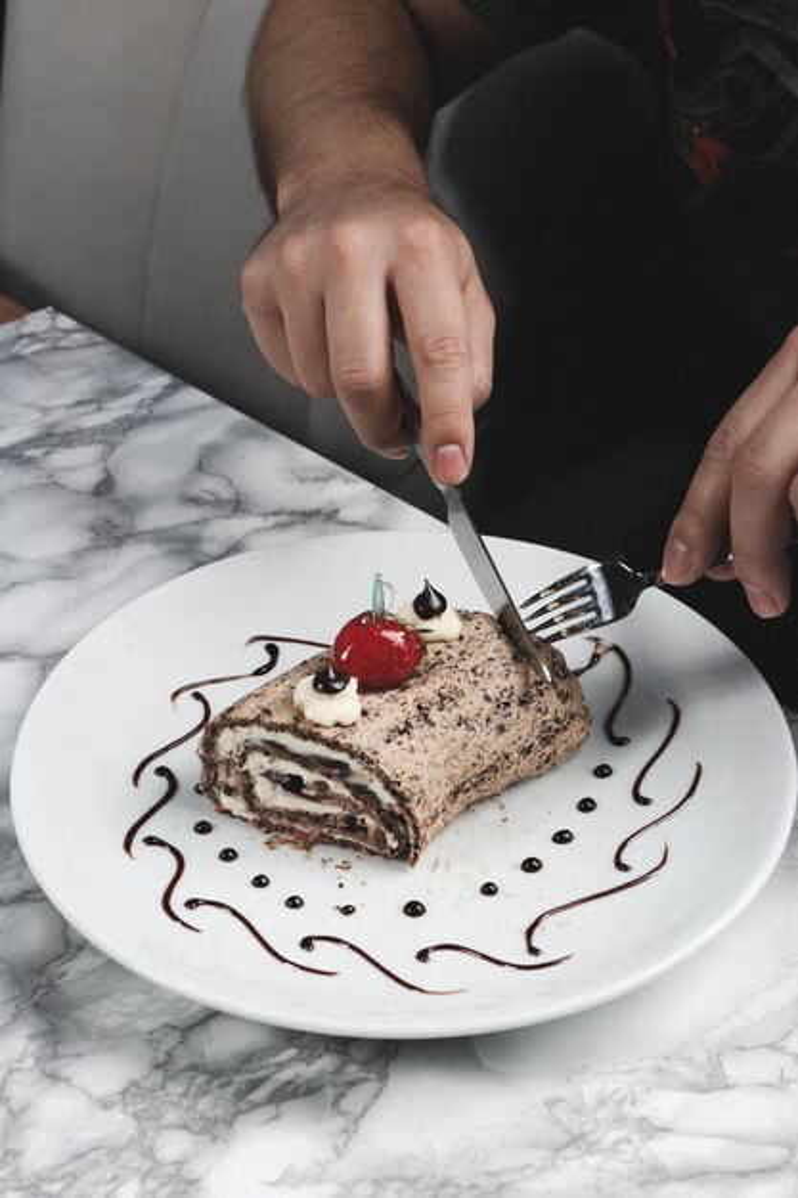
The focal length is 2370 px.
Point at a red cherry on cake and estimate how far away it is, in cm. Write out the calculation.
Position in the image: (377, 651)
Edges: (333, 643), (420, 659)
Span in the image = sqrt((420 - 333)**2 + (659 - 643)**2) = 88 px
Actual span ~ 2.9 cm
Distance = focal length * actual span / span in the image = 2370 * 2.9 / 88 = 78.1 cm
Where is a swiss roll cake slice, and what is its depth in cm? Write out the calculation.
Position in the image: (395, 747)
Edges: (203, 793), (582, 697)
Span in the image = sqrt((582 - 203)**2 + (793 - 697)**2) = 391 px
Actual span ~ 13.0 cm
Distance = focal length * actual span / span in the image = 2370 * 13.0 / 391 = 78.8 cm
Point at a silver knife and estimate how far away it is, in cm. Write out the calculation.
Position in the image: (479, 557)
Edges: (395, 374), (544, 680)
Span in the image = sqrt((544 - 395)**2 + (680 - 374)**2) = 340 px
Actual span ~ 11.9 cm
Distance = focal length * actual span / span in the image = 2370 * 11.9 / 340 = 83.0 cm
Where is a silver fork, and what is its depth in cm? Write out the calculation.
Position in the image: (586, 599)
Edges: (525, 622), (659, 573)
Span in the image = sqrt((659 - 525)**2 + (622 - 573)**2) = 143 px
Actual span ~ 5.0 cm
Distance = focal length * actual span / span in the image = 2370 * 5.0 / 143 = 82.9 cm
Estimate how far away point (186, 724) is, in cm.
82.5
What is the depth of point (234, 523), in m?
0.96
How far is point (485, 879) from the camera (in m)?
0.75
